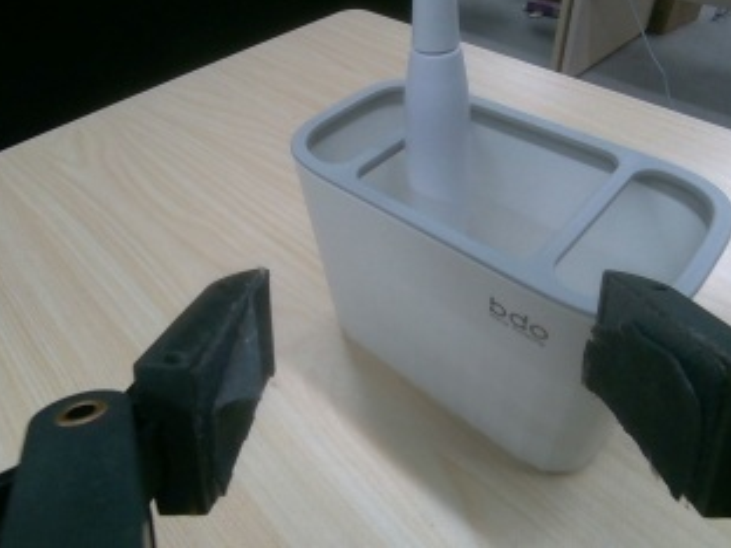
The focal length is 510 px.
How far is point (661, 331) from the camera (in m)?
0.078
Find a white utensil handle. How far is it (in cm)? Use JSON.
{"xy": [436, 92], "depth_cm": 17.1}
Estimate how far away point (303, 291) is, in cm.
29.8
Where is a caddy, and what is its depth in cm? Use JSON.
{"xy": [500, 303], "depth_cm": 15.6}
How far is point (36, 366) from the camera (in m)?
0.272
